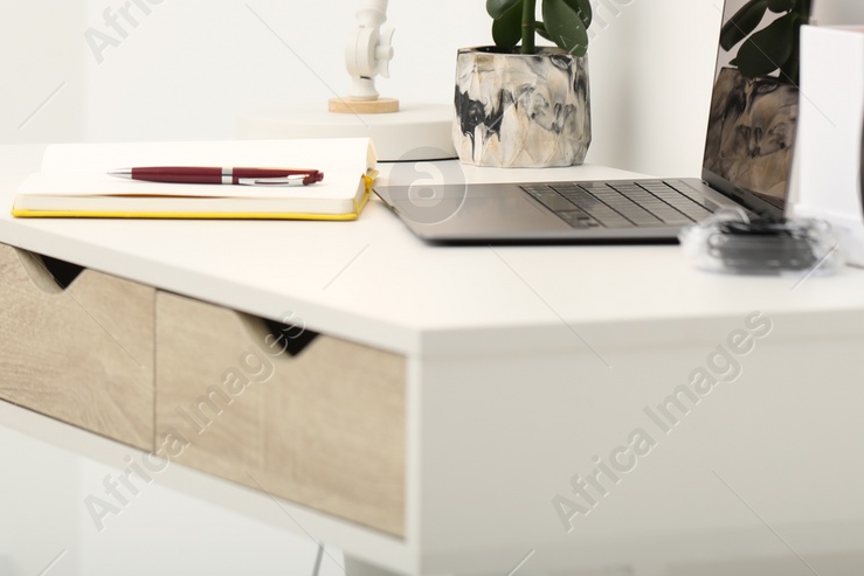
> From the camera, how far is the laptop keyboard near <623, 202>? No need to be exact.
1.9m
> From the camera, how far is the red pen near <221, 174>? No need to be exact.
1.9m
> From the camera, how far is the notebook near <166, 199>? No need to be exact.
1.8m
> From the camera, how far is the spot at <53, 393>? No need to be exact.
1.8m
